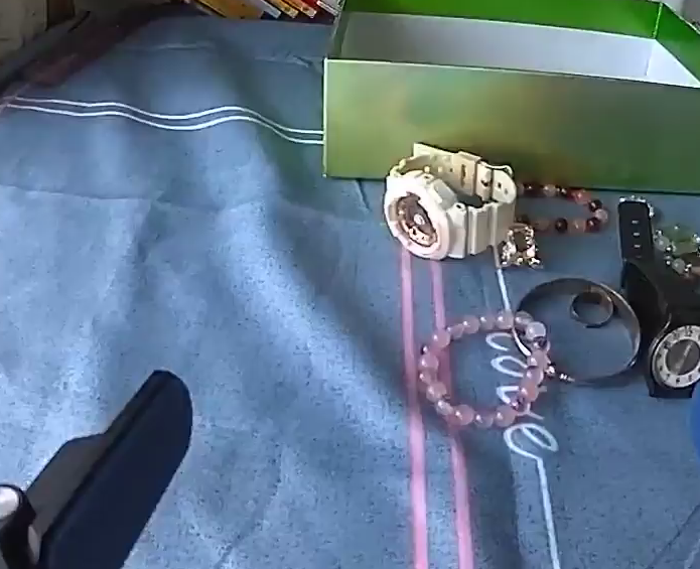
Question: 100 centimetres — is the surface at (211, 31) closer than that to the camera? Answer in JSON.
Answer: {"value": true}

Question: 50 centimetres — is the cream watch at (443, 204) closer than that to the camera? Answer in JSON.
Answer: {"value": true}

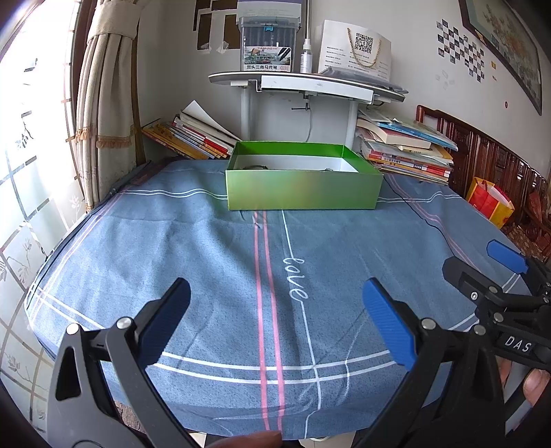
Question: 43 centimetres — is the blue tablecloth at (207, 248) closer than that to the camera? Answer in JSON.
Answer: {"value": true}

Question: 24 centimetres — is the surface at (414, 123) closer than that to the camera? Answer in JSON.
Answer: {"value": false}

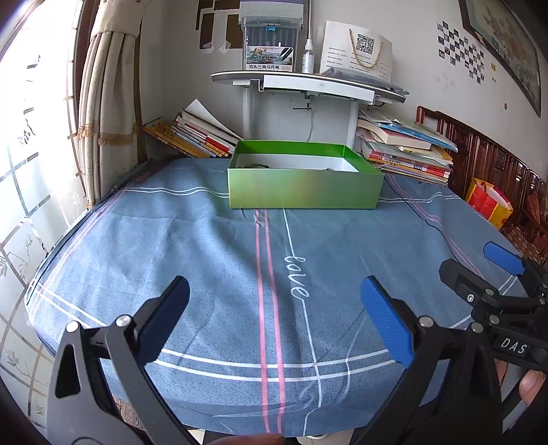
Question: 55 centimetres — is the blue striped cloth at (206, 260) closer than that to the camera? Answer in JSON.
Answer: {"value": true}

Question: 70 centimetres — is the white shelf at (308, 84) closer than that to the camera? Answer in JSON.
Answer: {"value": true}

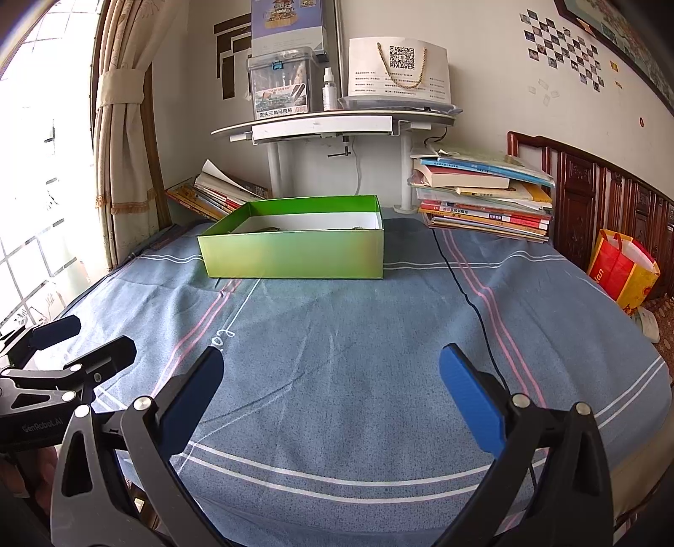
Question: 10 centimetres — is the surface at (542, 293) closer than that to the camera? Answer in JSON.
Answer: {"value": false}

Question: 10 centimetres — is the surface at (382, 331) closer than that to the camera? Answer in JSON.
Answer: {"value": false}

